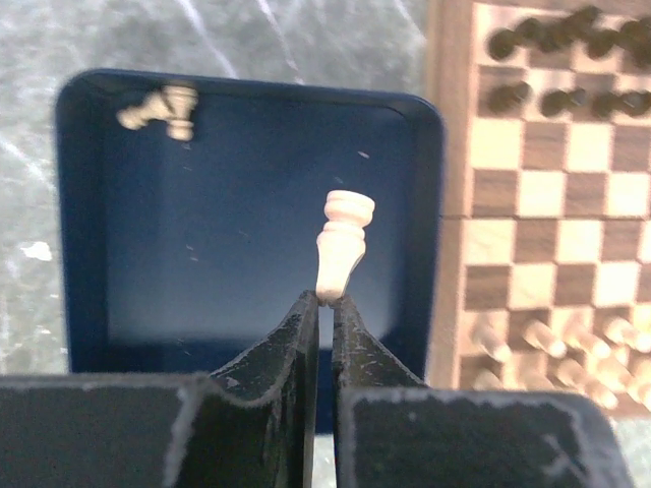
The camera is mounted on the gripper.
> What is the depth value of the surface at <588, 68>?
around 25.5cm
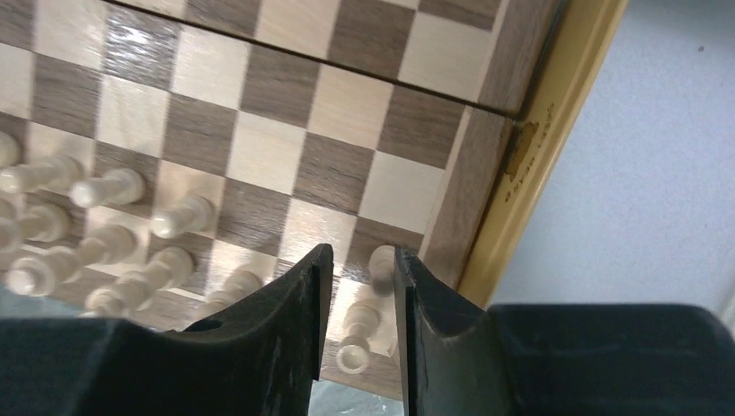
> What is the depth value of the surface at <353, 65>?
around 16.0cm
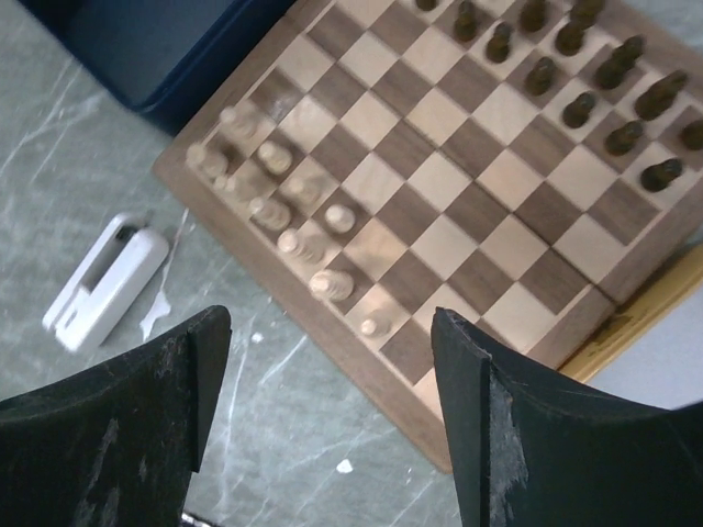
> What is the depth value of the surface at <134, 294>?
around 34.9cm
